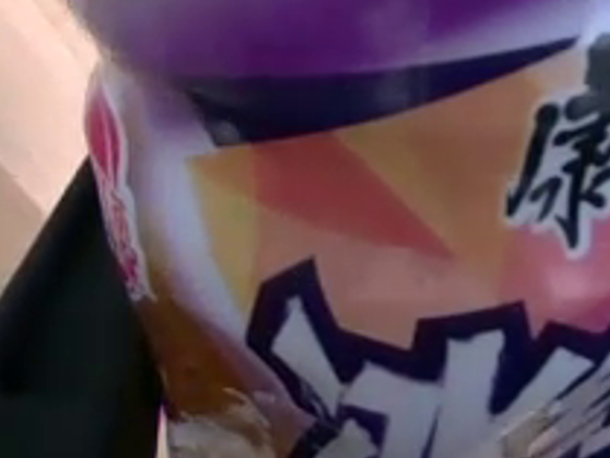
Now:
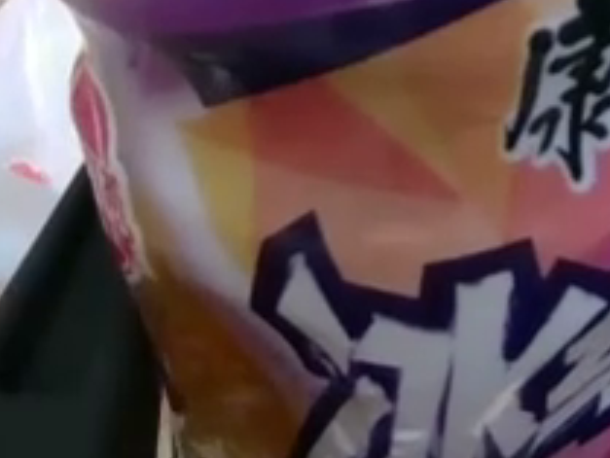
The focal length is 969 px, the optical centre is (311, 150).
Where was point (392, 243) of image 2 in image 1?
moved
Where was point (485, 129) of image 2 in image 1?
moved
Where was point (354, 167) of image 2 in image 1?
moved
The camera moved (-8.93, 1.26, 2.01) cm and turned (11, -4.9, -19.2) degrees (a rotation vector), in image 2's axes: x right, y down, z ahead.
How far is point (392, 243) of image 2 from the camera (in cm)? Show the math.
Same point in image 1: it moved, so can't triangulate
Estimated depth: about 6.8 cm
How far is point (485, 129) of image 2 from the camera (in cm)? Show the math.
Same point in image 1: it moved, so can't triangulate
Estimated depth: about 6.4 cm
